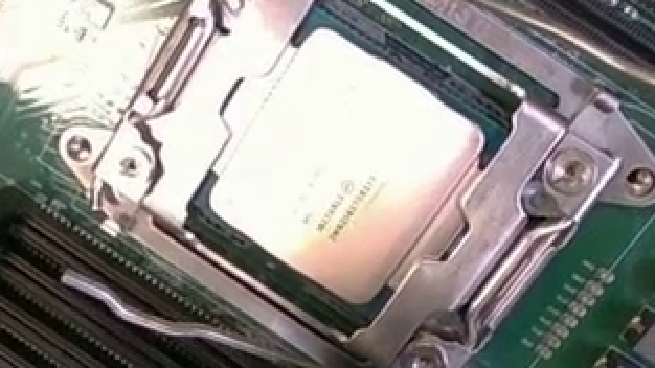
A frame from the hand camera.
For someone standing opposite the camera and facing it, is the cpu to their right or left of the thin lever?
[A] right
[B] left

A

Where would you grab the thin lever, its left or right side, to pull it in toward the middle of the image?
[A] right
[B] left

B

